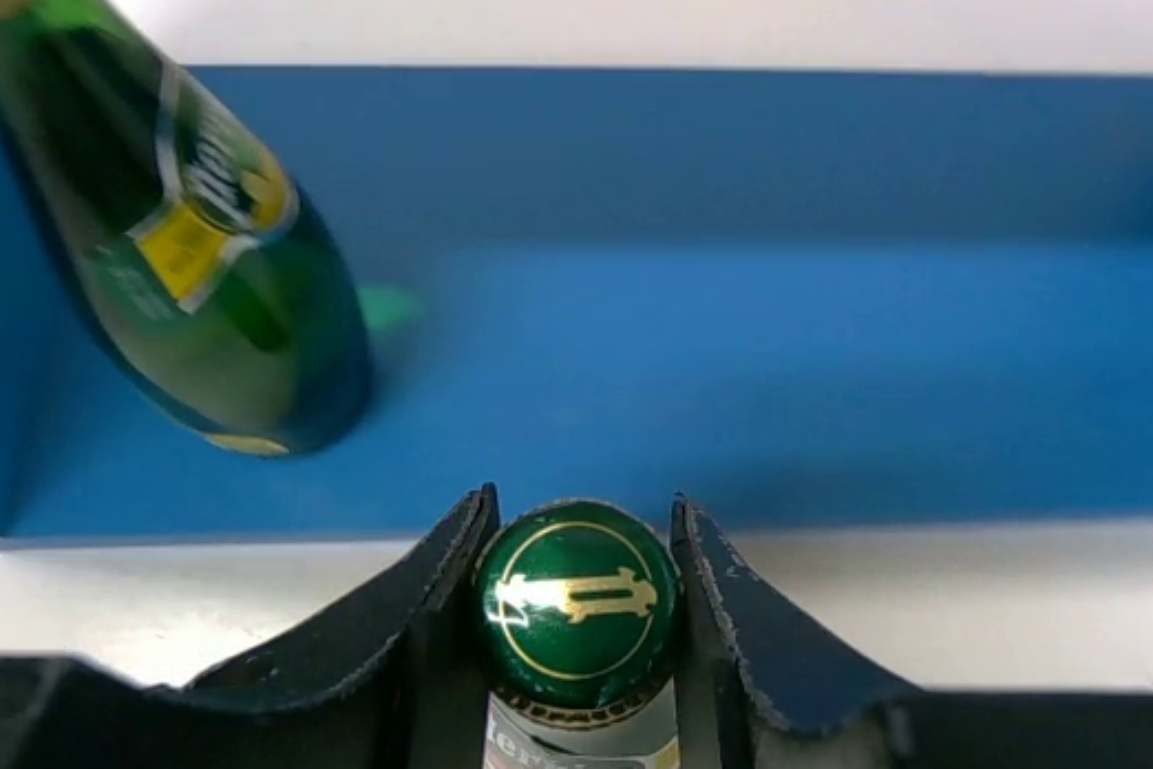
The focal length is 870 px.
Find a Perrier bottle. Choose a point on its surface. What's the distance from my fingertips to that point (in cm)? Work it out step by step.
Where the fingertips would meet: at (591, 517), depth ≈ 14.9 cm
Perrier bottle: at (199, 266), depth ≈ 19.5 cm
Forward = object depth - fingertip depth = 19.5 - 14.9 = 4.6 cm
Right of the fingertips ≈ -9.1 cm
Down from the fingertips ≈ -5.1 cm
Distance = √(forward² + right² + down²) = √(4.6² + (-9.1)² + (-5.1)²) = 11.4 cm
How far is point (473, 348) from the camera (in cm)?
31.2
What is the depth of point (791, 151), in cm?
35.5
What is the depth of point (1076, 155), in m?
0.362
